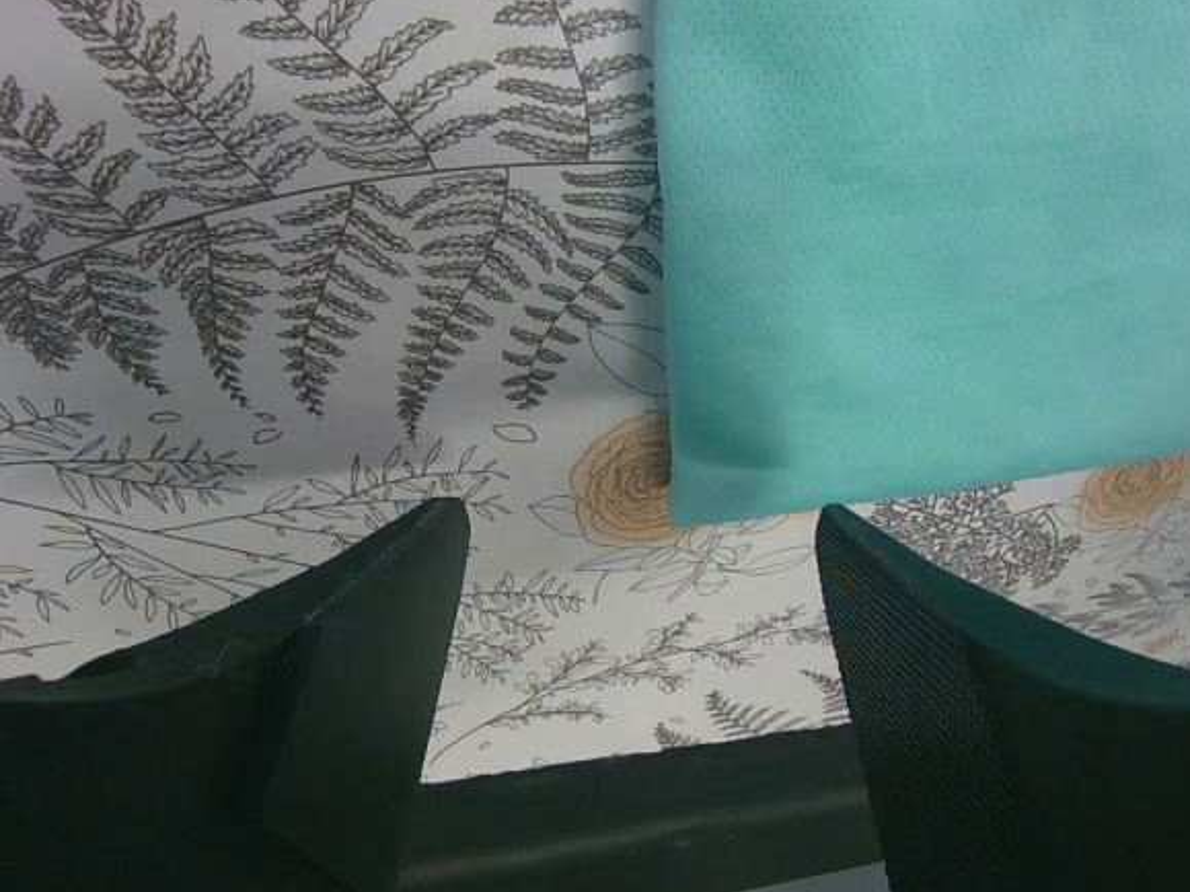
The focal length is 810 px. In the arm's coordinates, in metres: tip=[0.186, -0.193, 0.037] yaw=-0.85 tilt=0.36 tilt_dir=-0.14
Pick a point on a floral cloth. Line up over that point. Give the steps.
Floral cloth: at (331, 204)
Where the gripper would land: (601, 438)
Error right in the picture ≈ -0.043 m
Error up in the picture ≈ 0.056 m
Picture right, in the arm's axes = (cos(yaw), sin(yaw)) = (cos(-0.85), sin(-0.85)) = (0.660, -0.751)
Picture up, in the arm's axes = (-sin(yaw), cos(yaw)) = (0.751, 0.660)
Move = error right × picture right + error up × picture up = -0.043 × (0.660, -0.751) + 0.056 × (0.751, 0.660) = (0.014, 0.069) m
New position = tip + move = (0.186, -0.193) + (0.014, 0.069) = (0.200, -0.124) m
Length of the move = √(0.014² + 0.069²) = 0.070 m
Lined up before moving (within 0.02 m)? 0.070 ≥ 0.02, so no
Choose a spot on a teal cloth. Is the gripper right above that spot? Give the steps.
Teal cloth: at (989, 167)
Where the gripper would land: (601, 438)
Error right in the picture ≈ 0.061 m
Error up in the picture ≈ 0.059 m
Picture right, in the arm's axes = (cos(yaw), sin(yaw)) = (cos(-0.85), sin(-0.85)) = (0.660, -0.751)
Picture up, in the arm's axes = (-sin(yaw), cos(yaw)) = (0.751, 0.660)
Move = error right × picture right + error up × picture up = 0.061 × (0.660, -0.751) + 0.059 × (0.751, 0.660) = (0.085, -0.007) m
New position = tip + move = (0.186, -0.193) + (0.085, -0.007) = (0.271, -0.200) m
Length of the move = √(0.085² + (-0.007)²) = 0.085 m
Lined up (within 0.02 m)? 0.085 ≥ 0.02, so no
